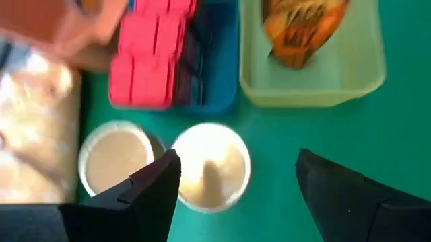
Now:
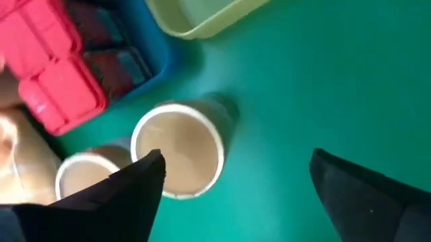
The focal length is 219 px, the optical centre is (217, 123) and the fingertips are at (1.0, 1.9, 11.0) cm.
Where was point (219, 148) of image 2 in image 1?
[246, 176]
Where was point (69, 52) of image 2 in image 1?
[170, 54]
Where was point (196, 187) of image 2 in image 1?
[210, 204]
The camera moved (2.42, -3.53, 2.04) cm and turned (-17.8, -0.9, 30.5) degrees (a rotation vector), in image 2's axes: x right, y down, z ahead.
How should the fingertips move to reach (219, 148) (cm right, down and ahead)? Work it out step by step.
In image 1: (246, 176)
Lens distortion: small
Without the rotation = (246, 176) rotated by (17.8, 0.9, -30.5) degrees = (254, 88)
Disparity in y = 88 - 148 = -60 px
Pixels from centre = 88 - 123 = -35 px
Depth = (focal length * move down - pixels from centre * move ahead) / disparity = (219 * (-3.53) - (-35) * 2.04) / (-60) = (-773.07 - (-71.4)) / (-60) = -701.67 / (-60) = 11.7 cm
Right of the camera = (x - centre x) * depth / focal length = (219 - 217) * 11.7 / 219 = 0.1 cm
Down from the camera = (y - centre y) * depth / focal length = (148 - 123) * 11.7 / 219 = 1.3 cm
Offset = (right, down, depth) - fingertips = (0.1, 1.3, 11.7) - (1.0, 1.9, 11.0) = (-0.9, -0.6, 0.7) cm
Between the fingers? maybe
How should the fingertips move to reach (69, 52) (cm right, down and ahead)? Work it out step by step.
In image 1: (170, 54)
Lens distortion: small
Without the rotation = (170, 54) rotated by (17.8, 0.9, -30.5) degrees = (116, 12)
Disparity in x = 116 - 69 = 47 px
Pixels from centre = 116 - 217 = -101 px
Depth = (focal length * move right - pixels from centre * move ahead) / disparity = (219 * 2.42 - (-101) * 2.04) / 47 = (529.98 - (-206.04)) / 47 = 736.02 / 47 = 15.7 cm
Right of the camera: about -10.8 cm
Down from the camera: about -5.1 cm
Offset = (right, down, depth) - fingertips = (-10.8, -5.1, 15.7) - (1.0, 1.9, 11.0) = (-11.8, -7.0, 4.7) cm
Between the fingers? no
